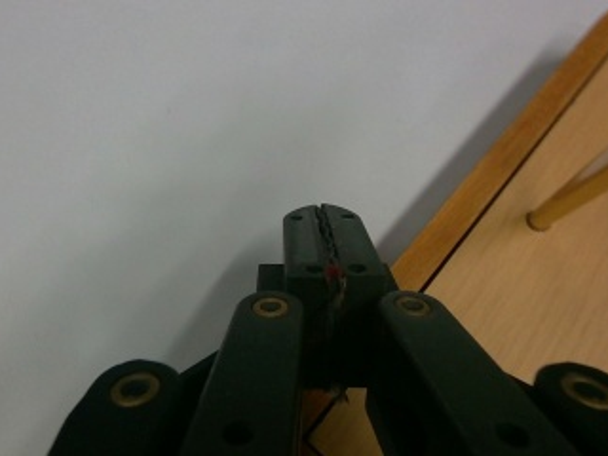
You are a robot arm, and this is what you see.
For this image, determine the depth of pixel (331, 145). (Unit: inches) 5.6
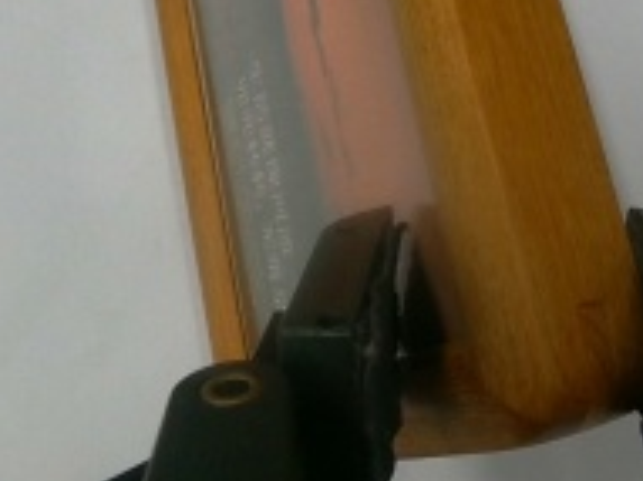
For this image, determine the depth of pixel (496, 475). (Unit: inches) 7.2
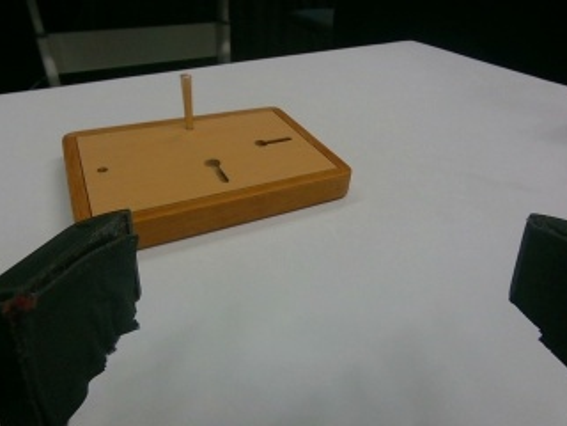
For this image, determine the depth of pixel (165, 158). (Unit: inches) 10.1
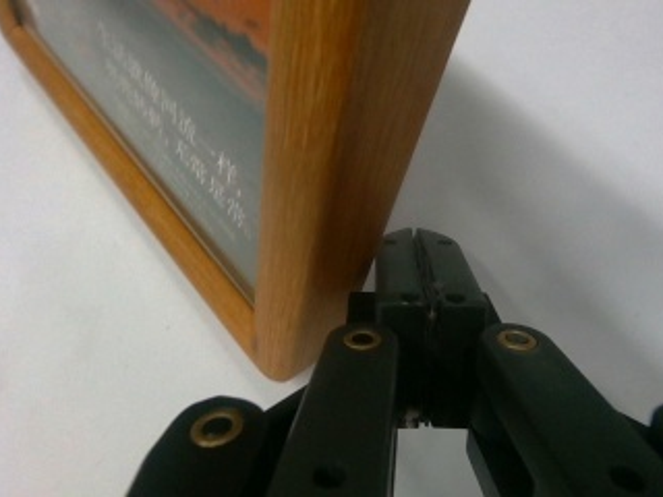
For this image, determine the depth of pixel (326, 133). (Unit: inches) 2.5
